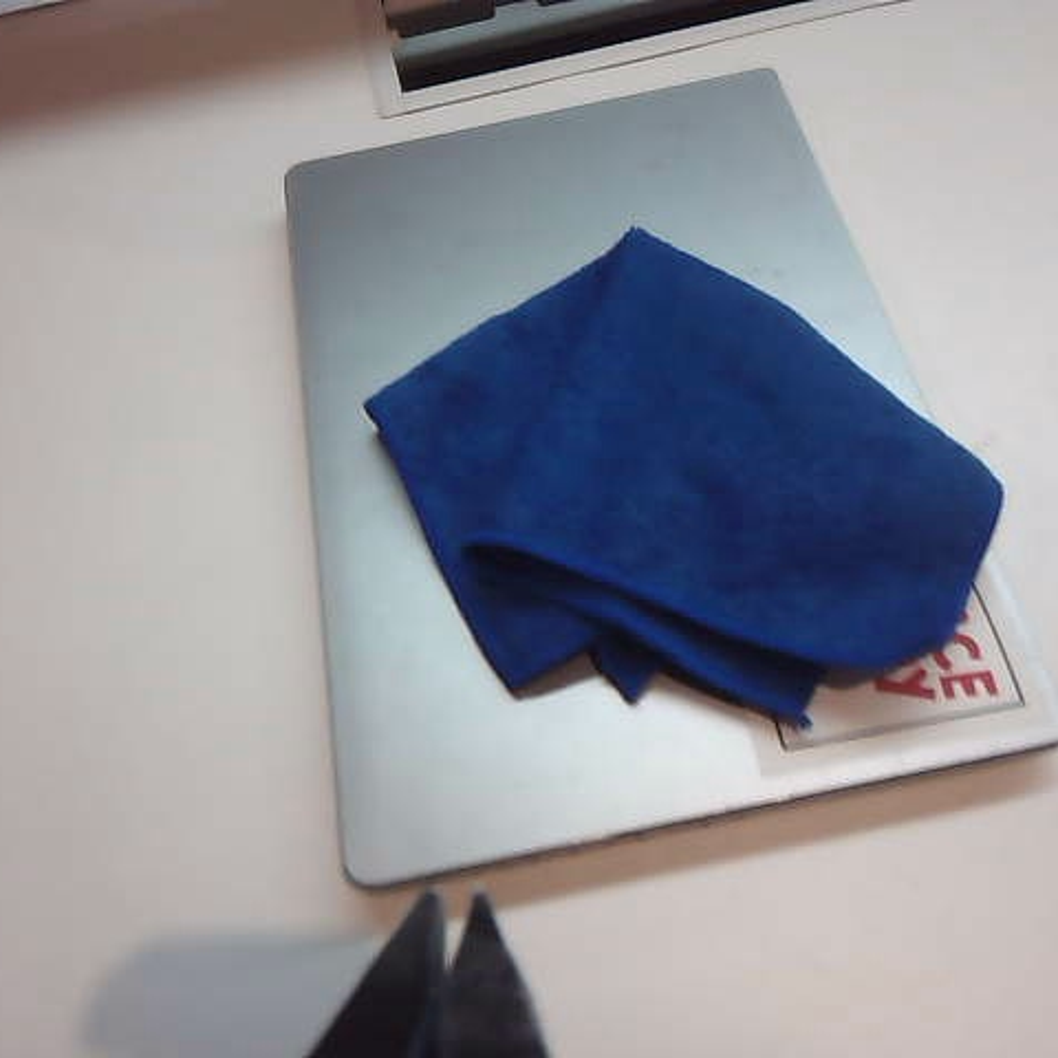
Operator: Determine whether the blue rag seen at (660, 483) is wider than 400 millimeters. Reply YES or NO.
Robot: NO
